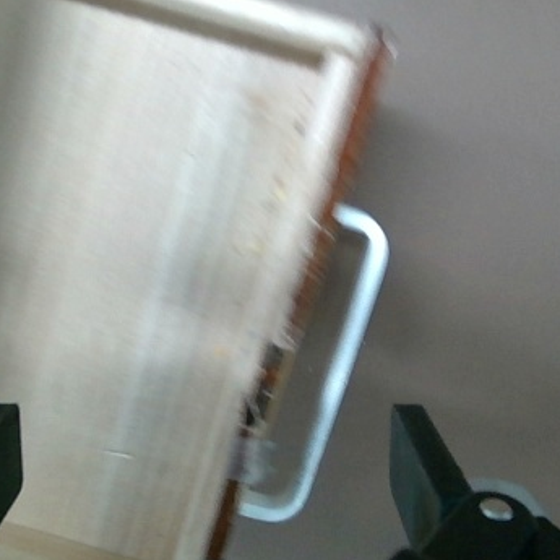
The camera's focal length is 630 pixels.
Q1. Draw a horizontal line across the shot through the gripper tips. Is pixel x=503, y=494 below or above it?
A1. below

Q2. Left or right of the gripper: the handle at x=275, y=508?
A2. right

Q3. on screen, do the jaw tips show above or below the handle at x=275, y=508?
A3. above

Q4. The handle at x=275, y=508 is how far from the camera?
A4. 320 millimeters

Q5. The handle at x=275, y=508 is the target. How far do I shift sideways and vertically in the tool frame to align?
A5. right: 25 millimeters, down: 115 millimeters

